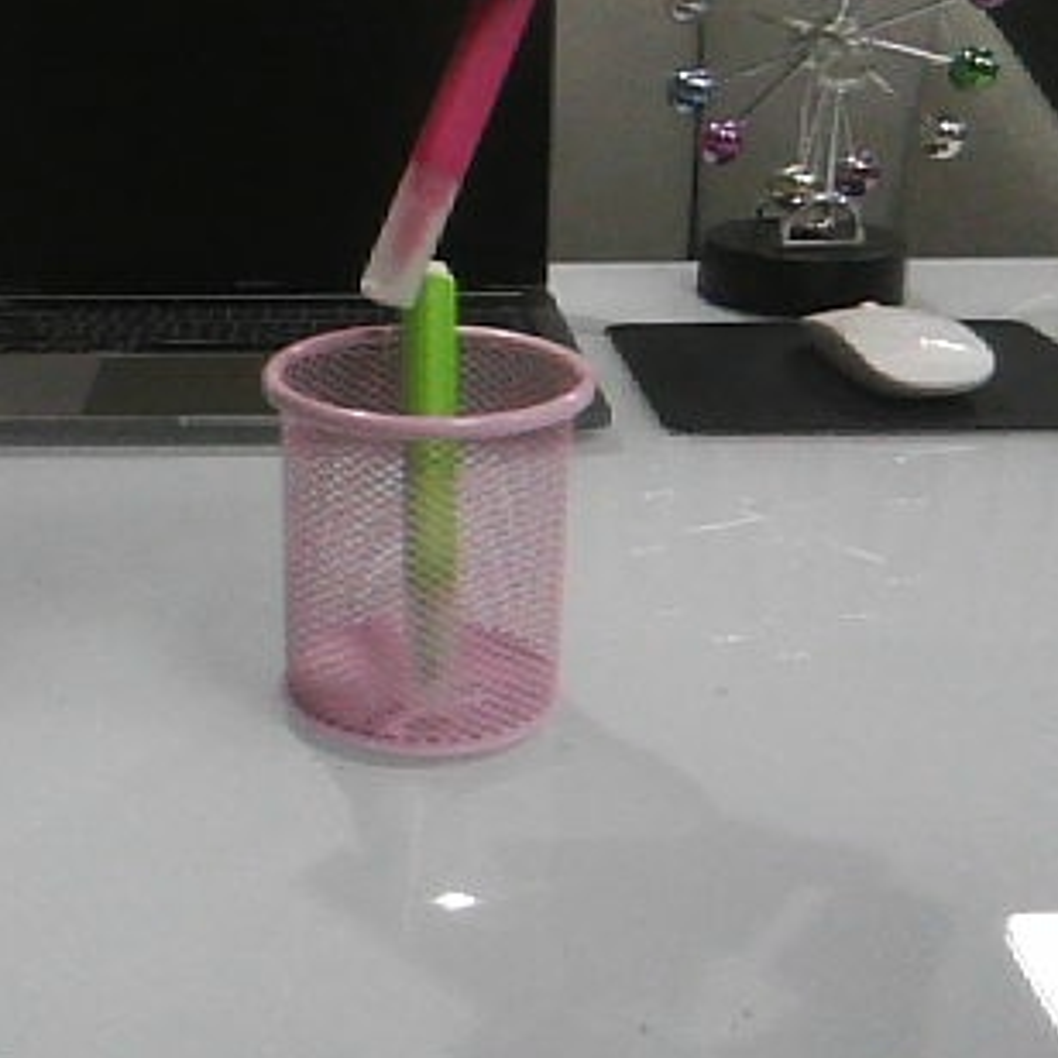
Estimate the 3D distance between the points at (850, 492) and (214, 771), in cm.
31.1
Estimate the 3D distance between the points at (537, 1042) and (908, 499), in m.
0.37
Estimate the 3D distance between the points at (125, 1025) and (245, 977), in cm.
3.0
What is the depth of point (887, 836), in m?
0.43
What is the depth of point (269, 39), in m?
0.86
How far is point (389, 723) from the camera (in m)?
0.46
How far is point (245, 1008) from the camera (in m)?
0.37
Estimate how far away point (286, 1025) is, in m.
0.37
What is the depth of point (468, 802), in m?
0.45
